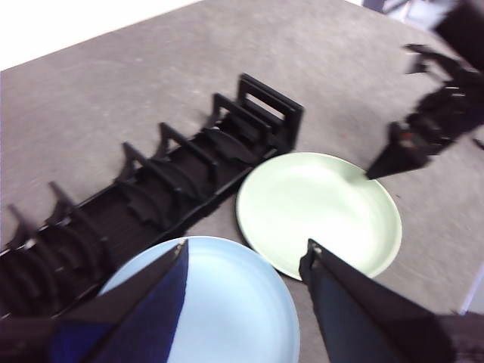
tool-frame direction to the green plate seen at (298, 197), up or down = down
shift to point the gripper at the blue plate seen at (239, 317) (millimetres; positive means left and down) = +9, +193
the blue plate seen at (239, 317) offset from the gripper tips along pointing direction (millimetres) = 180
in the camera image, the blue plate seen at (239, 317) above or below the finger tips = below
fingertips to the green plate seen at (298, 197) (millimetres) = 346
